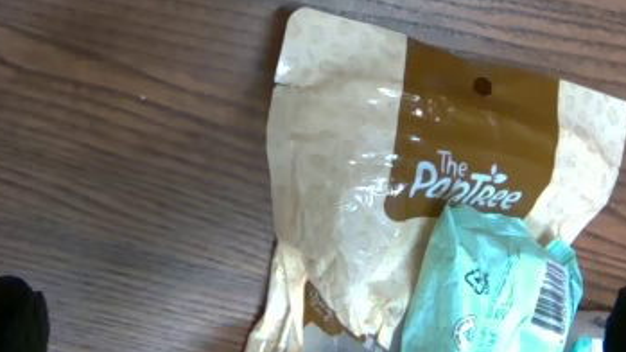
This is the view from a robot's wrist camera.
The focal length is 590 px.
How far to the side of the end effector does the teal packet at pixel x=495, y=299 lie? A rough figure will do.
6 centimeters right
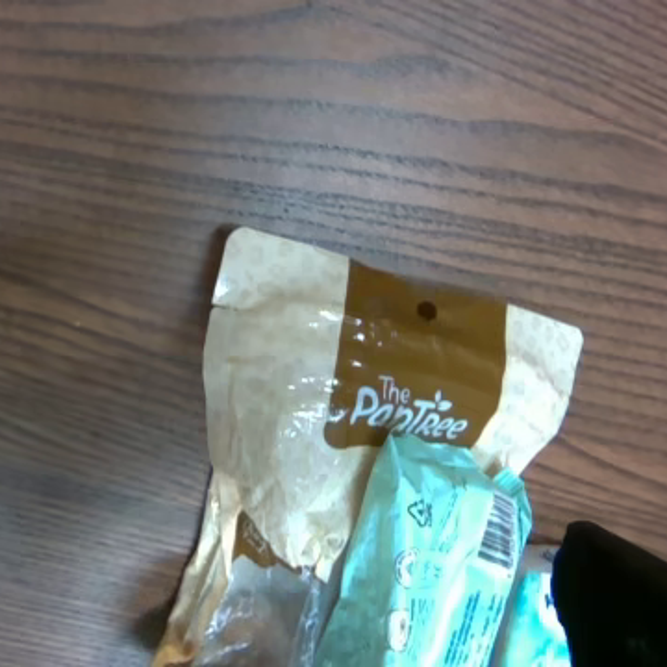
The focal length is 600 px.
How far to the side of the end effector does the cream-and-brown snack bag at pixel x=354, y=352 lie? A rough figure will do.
3 centimeters right
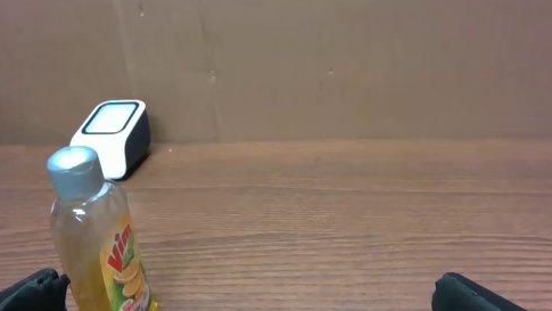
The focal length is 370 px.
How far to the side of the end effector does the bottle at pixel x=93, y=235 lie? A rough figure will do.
11 centimeters left
